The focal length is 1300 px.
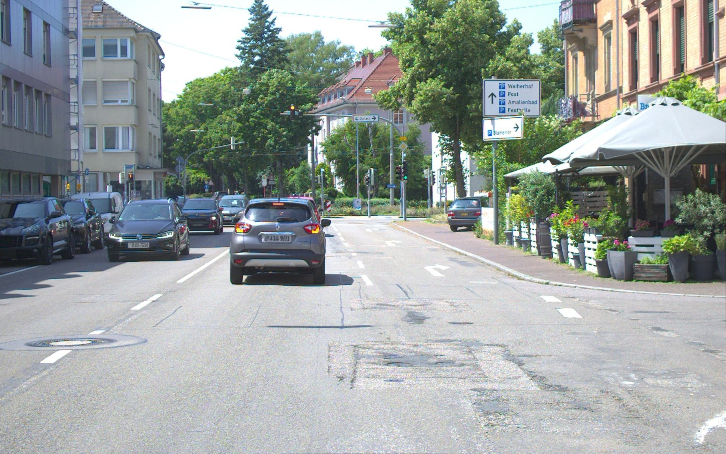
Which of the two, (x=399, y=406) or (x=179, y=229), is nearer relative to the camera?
(x=399, y=406)

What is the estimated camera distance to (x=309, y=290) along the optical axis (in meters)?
21.7

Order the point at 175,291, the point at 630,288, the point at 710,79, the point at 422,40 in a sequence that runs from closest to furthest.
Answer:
the point at 175,291, the point at 630,288, the point at 710,79, the point at 422,40

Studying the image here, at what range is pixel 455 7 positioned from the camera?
6663cm

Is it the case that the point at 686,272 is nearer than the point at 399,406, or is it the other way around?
the point at 399,406

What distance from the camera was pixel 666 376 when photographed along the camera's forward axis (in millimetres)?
11790

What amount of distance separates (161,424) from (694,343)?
762cm

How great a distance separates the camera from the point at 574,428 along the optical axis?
8.83m

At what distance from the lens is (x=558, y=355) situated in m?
13.2

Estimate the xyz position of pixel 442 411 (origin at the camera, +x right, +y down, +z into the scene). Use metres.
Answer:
(0.60, 1.38, 9.49)

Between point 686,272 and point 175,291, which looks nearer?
point 175,291

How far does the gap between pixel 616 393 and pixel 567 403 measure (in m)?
0.85

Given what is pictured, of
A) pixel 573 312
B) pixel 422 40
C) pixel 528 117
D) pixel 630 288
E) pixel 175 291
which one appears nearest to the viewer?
pixel 573 312

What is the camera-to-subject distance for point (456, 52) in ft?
213

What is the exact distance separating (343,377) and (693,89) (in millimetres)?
22940

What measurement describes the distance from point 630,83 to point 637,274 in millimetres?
16215

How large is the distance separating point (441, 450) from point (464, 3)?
6137cm

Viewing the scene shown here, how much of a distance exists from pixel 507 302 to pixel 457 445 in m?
11.8

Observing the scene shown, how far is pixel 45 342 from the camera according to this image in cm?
1419

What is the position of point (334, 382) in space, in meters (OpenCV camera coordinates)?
(-0.23, 1.37, 11.12)

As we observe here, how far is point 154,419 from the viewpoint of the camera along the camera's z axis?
905 centimetres

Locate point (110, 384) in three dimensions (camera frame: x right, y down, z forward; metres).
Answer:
(-2.08, 1.34, 10.77)

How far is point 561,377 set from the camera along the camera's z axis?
11593 mm
